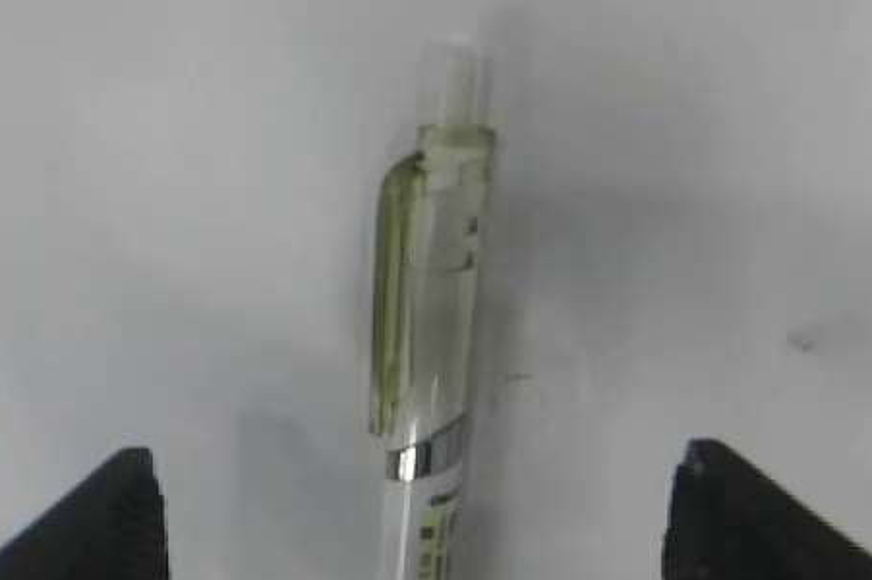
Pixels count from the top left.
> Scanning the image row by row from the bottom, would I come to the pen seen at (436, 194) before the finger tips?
no
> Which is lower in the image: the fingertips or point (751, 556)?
point (751, 556)
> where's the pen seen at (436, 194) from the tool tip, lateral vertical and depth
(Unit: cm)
0.4 cm to the right, 2.9 cm up and 2.3 cm forward
